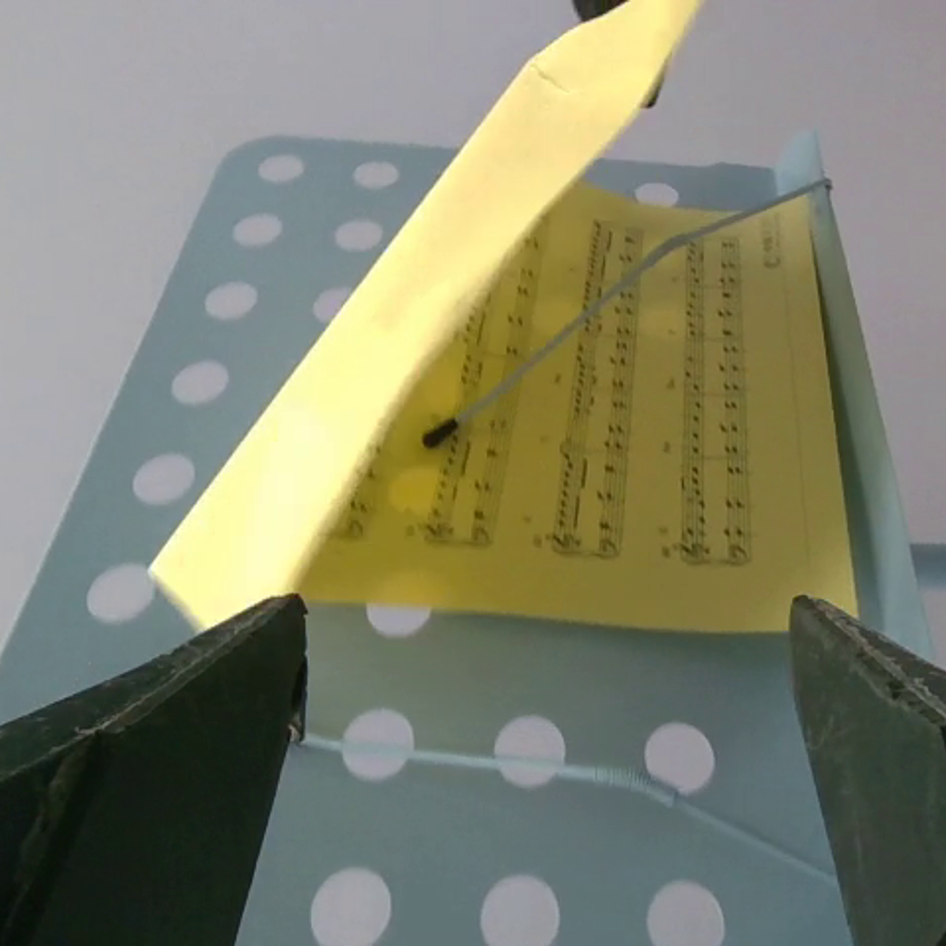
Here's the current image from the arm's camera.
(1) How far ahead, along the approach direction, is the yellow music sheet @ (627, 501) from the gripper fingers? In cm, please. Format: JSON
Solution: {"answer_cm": 10.9}
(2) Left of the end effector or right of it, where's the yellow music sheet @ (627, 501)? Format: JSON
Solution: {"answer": "right"}
